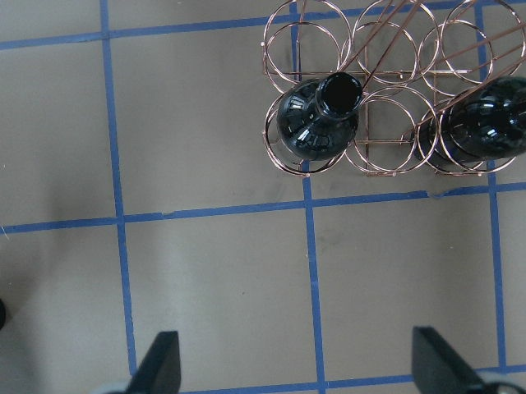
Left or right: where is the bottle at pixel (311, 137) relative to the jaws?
right
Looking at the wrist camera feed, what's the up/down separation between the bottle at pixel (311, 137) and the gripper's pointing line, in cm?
9 up
